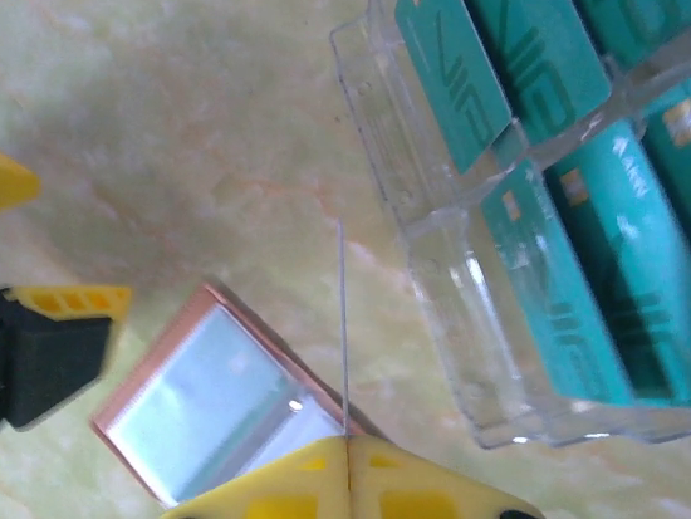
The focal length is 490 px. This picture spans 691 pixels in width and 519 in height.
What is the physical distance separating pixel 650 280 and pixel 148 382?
9.36 inches

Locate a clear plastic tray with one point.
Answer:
(474, 280)

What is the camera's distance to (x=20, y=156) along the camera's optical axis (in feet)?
0.98

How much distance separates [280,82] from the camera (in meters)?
0.27

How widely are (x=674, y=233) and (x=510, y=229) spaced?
0.07 m

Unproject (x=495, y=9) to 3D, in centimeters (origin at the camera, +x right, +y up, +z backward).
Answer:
(5.4, 9.0, -17.7)

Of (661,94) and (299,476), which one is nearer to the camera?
(299,476)

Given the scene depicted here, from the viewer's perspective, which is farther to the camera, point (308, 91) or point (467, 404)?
point (308, 91)

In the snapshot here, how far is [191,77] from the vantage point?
11.04 inches

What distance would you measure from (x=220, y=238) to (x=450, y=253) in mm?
122

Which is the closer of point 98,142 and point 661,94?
point 661,94

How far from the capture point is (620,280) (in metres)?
0.16

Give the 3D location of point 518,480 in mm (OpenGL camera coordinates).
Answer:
(79, -101, -222)

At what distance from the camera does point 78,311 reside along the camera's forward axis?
0.19 metres

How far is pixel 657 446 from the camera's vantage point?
0.21m

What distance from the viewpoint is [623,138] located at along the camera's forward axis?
14.5cm

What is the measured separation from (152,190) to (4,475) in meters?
0.19

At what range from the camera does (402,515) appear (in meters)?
0.07
